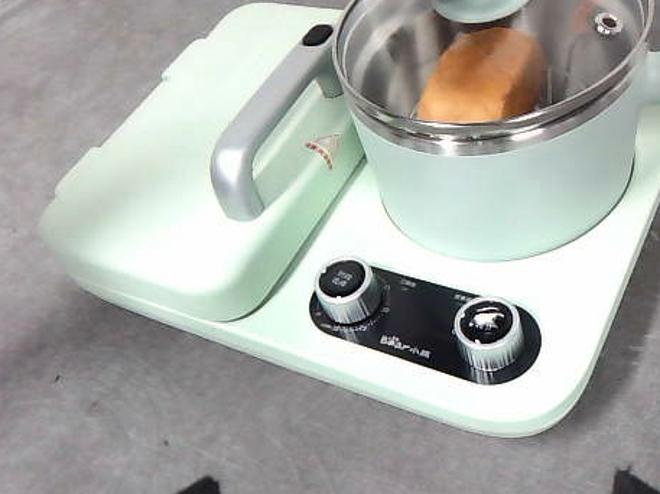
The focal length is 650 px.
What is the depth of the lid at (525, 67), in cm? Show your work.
True span ~ 14.3 cm
Opposite edges: (337, 67), (631, 67)
Span in the image = 631 - 337 = 294 px
Distance from the camera = focal length * true span / span in the image = 650 * 14.3 / 294 = 31.6 cm
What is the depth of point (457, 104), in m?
0.318
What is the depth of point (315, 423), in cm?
39.6
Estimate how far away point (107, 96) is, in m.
0.644
